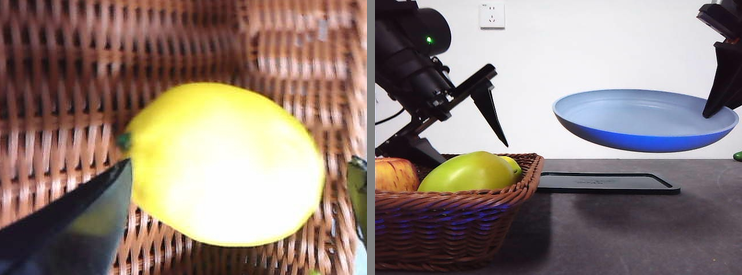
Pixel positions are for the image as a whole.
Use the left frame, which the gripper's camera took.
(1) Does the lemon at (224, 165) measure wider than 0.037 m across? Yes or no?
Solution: yes
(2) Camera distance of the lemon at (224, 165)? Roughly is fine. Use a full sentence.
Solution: Seen from the camera, the lemon at (224, 165) lies at a depth of 13 cm.
